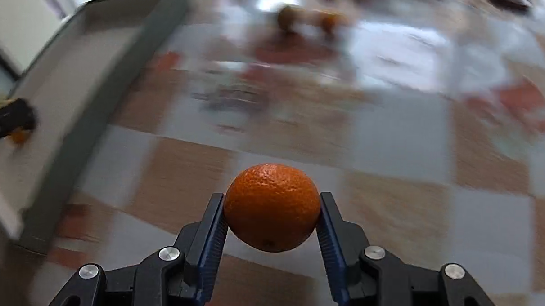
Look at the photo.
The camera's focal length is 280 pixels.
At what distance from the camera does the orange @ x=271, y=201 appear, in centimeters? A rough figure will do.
about 10 centimeters
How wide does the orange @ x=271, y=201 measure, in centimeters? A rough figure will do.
about 4 centimeters
